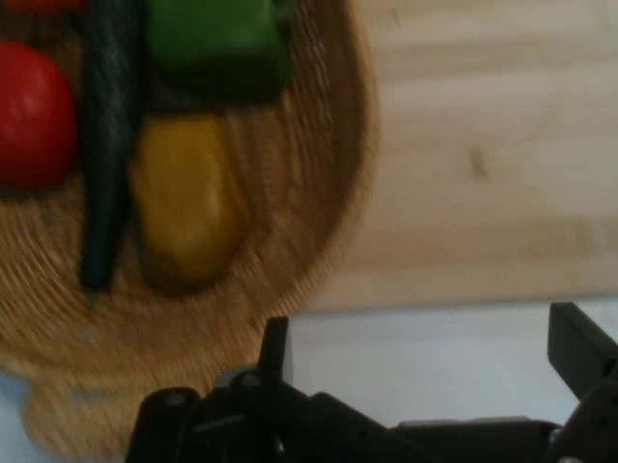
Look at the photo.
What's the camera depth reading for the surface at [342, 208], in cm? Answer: 31.0 cm.
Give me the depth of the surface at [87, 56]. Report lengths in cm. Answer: 33.3 cm.
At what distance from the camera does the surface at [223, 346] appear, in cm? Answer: 30.9 cm.
